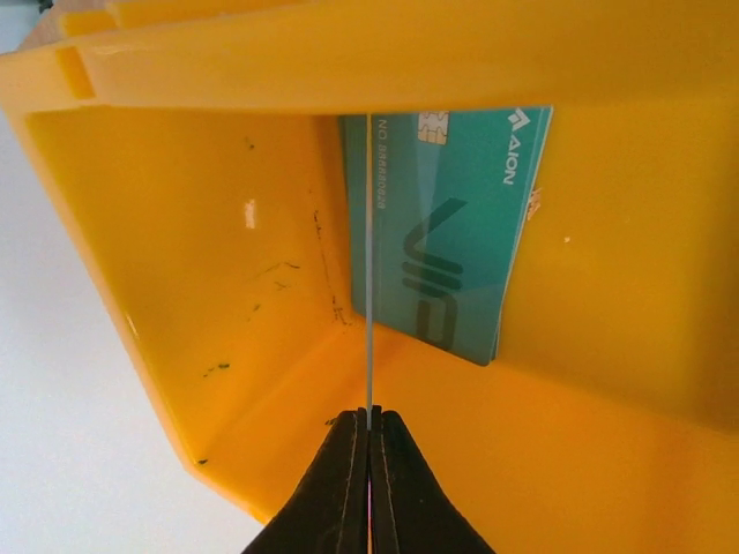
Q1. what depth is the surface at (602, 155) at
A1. 10.5 cm

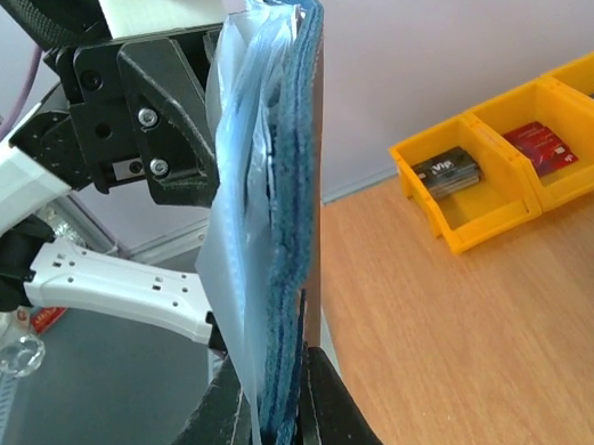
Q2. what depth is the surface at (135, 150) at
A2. 19.4 cm

